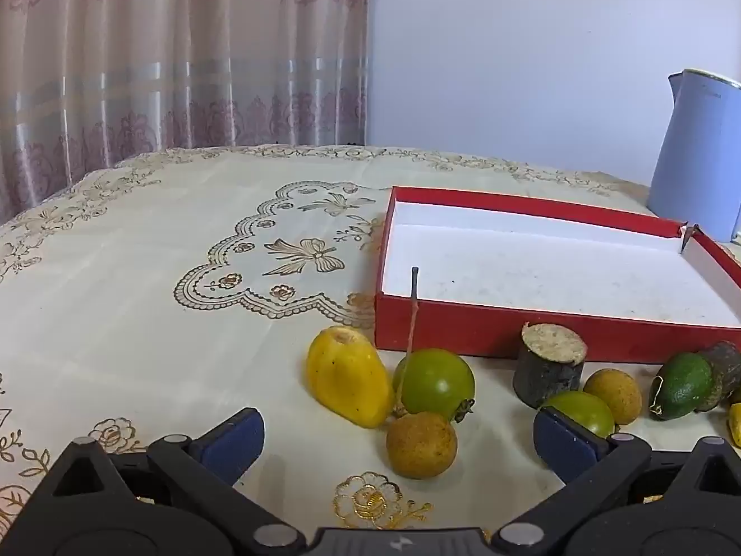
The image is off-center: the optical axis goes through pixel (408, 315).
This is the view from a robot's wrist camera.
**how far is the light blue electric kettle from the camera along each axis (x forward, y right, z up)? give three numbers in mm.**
442, 405, 171

